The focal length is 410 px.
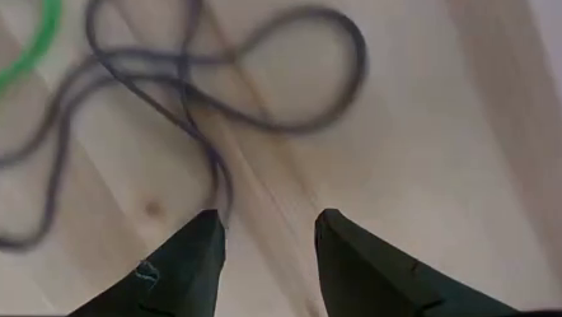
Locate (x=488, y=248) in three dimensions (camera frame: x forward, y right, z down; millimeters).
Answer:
(136, 64, 28)

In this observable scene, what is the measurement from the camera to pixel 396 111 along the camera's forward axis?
0.124 m

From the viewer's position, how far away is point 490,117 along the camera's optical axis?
125mm

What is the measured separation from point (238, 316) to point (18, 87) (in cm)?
10.4

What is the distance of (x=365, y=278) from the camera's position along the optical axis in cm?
7.8

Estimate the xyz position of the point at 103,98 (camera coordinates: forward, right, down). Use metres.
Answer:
(0.121, -0.054, -0.018)

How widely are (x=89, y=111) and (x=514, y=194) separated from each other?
131mm

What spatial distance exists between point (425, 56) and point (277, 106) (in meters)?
0.043

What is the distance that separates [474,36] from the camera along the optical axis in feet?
0.388

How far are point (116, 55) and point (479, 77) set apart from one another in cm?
10.4

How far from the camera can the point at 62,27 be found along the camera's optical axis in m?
0.114

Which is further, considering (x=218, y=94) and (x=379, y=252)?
(x=218, y=94)

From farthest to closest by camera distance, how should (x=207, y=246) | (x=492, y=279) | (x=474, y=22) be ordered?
(x=492, y=279) > (x=474, y=22) > (x=207, y=246)

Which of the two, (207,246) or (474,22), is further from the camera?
(474,22)

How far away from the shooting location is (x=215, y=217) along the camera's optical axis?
99 mm

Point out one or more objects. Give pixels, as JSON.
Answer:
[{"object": "black rubber band", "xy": [174, 74]}]

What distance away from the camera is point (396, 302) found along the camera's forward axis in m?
0.068

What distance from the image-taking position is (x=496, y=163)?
129mm
